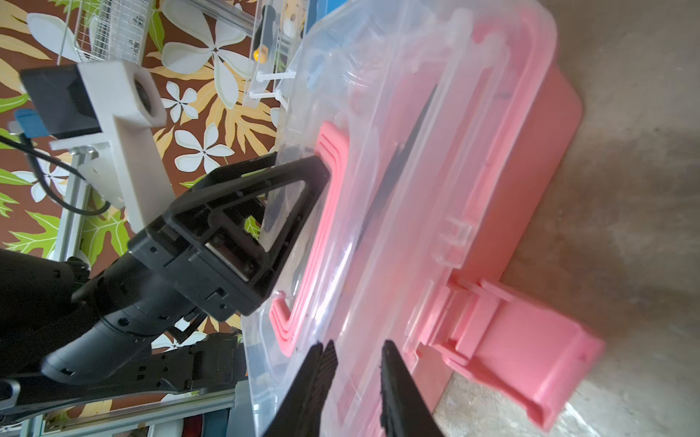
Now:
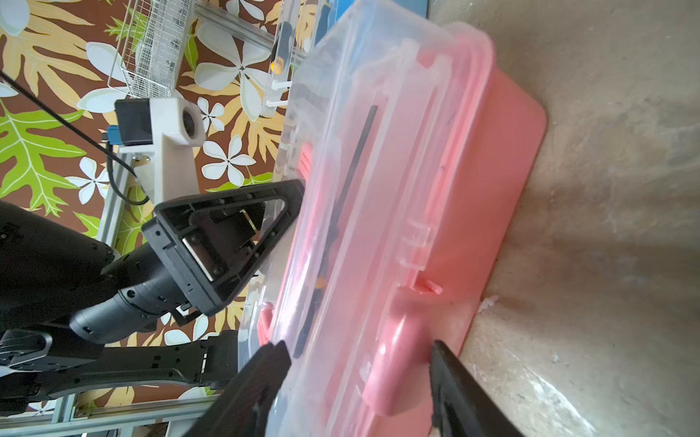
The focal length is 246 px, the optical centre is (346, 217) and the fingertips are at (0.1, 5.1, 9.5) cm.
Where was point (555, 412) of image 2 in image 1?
[561, 419]
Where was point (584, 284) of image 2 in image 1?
[591, 302]
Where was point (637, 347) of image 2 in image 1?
[641, 363]
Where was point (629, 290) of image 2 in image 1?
[635, 310]
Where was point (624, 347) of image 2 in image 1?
[629, 362]
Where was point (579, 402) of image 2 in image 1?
[585, 411]
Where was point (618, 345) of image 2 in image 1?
[623, 361]
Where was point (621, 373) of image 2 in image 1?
[625, 386]
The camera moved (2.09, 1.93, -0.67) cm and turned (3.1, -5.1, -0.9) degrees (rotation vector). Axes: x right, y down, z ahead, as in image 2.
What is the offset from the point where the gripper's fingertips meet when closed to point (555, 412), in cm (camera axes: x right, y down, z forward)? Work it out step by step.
Match in image 1: (561, 419)
Lens distortion: small
With the camera's turn undone = (561, 419) rotated by (-3.1, 5.1, 0.9) degrees = (612, 467)
Shift in x = 612 - 555 = 57 px
Pixels from centre = 612 - 346 = 266 px
Depth = (focal length * move right - pixels from centre * move ahead) / shift = (246 * 2.09 - 266 * (-0.67)) / 57 = (514.14 - (-178.22)) / 57 = 692.36 / 57 = 12.1 cm
Right of the camera ~ 10.3 cm
Down from the camera ~ 9.0 cm
Offset = (right, down, depth) - fingertips = (10.3, 9.0, 12.1) - (0.1, 5.1, 9.5) = (10.2, 3.9, 2.6) cm
If I closed now, would that point be between the fingertips? no
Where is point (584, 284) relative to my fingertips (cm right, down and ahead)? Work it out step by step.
Match in image 1: (591, 302)
Lens distortion: small
With the camera's turn undone = (591, 302) rotated by (-3.1, 5.1, 0.9) degrees = (644, 331)
Shift in x = 644 - 584 = 60 px
Pixels from centre = 644 - 346 = 298 px
Depth = (focal length * move right - pixels from centre * move ahead) / shift = (246 * 2.09 - 298 * (-0.67)) / 60 = (514.14 - (-199.66)) / 60 = 713.8 / 60 = 11.9 cm
Right of the camera = (x - centre x) * depth / focal length = (584 - 346) * 11.9 / 246 = 11.5 cm
Down from the camera = (y - centre y) * depth / focal length = (284 - 217) * 11.9 / 246 = 3.2 cm
Offset = (right, down, depth) - fingertips = (11.5, 3.2, 11.9) - (0.1, 5.1, 9.5) = (11.4, -1.9, 2.4) cm
If I closed now, would that point be between the fingertips? no
